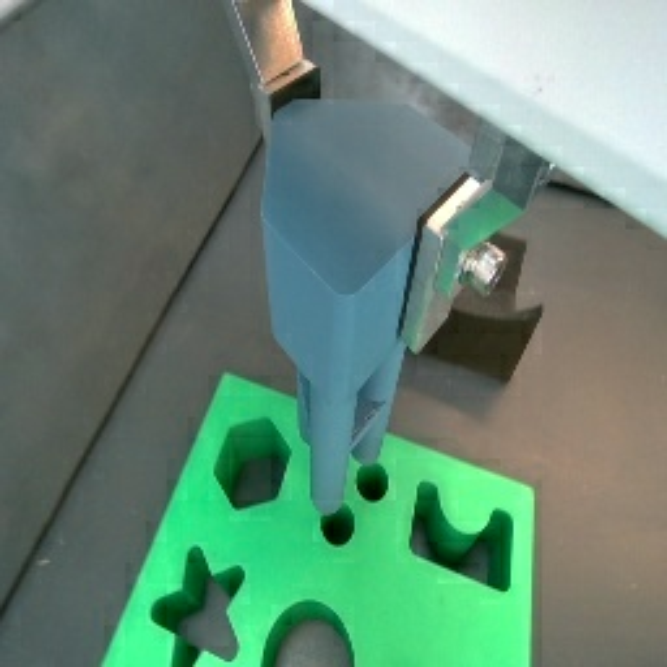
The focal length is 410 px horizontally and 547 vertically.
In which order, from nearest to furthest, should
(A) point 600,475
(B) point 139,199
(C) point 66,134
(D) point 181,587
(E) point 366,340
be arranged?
(E) point 366,340, (D) point 181,587, (A) point 600,475, (C) point 66,134, (B) point 139,199

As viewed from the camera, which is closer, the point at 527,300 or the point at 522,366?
the point at 522,366

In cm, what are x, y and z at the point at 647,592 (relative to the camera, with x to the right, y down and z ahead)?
(22.8, 13.6, 28.7)

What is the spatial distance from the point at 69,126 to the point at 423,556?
0.404m

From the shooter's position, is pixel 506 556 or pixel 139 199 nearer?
pixel 506 556

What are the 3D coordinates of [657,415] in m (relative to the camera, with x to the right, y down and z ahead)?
(0.287, 0.051, 0.349)

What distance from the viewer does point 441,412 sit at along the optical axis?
0.354m

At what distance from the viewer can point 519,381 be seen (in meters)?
0.366

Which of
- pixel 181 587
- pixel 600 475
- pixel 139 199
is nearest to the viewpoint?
pixel 181 587

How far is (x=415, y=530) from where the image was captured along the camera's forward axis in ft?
1.001

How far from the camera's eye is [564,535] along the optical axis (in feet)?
1.000

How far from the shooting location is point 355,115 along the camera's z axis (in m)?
0.162

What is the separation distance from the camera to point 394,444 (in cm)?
28.7

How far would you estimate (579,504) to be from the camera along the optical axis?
31.6cm

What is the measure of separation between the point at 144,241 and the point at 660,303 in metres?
0.513

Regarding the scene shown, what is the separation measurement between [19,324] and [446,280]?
1.083ft

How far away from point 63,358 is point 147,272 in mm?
95

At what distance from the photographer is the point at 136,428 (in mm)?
351

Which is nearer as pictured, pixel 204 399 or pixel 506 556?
pixel 506 556

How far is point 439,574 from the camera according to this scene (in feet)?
0.812

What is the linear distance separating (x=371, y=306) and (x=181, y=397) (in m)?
0.271

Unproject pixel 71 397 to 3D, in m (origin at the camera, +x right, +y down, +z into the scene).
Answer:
(-0.209, 0.038, 0.334)
